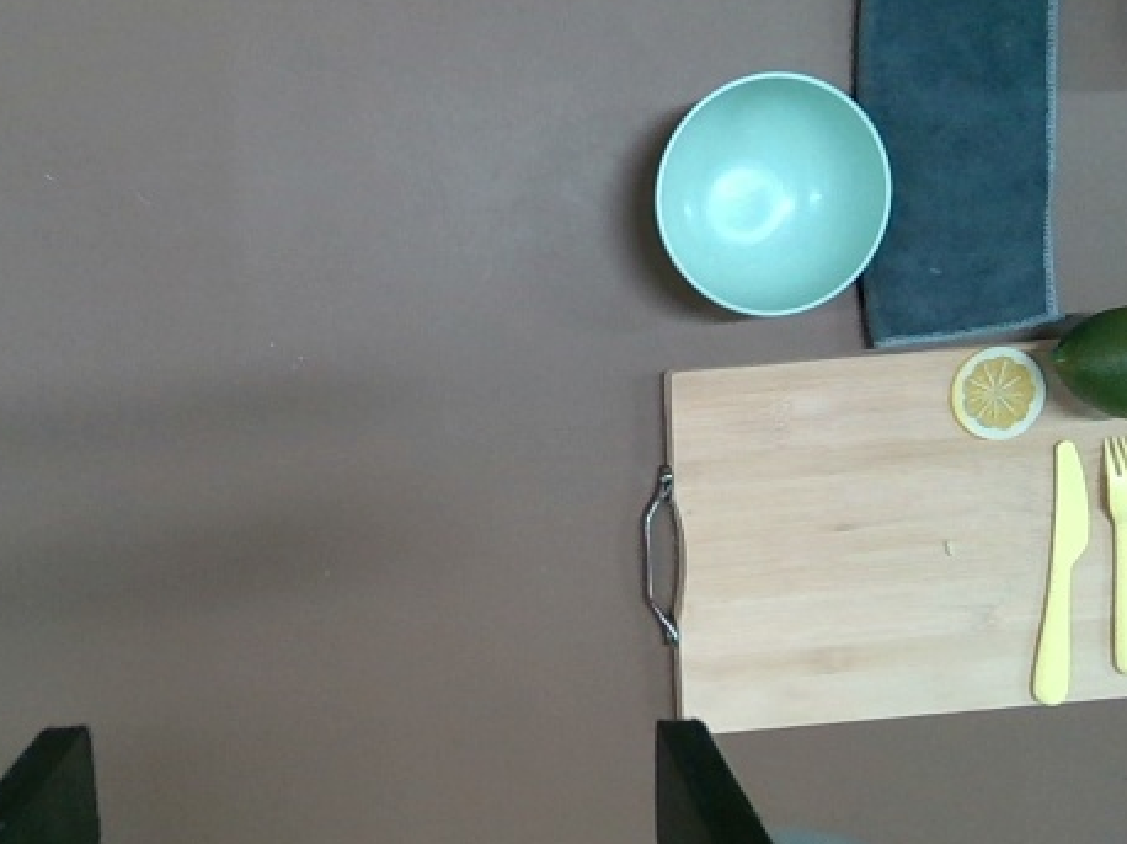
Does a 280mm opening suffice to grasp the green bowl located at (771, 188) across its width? Yes
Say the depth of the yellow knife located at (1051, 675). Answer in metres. Close to 0.608m.
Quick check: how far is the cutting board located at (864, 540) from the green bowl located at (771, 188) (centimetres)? Approximately 22.8cm.
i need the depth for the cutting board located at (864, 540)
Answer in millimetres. 596mm from the camera.
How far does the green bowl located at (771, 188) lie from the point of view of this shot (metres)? Estimated at 0.564m.
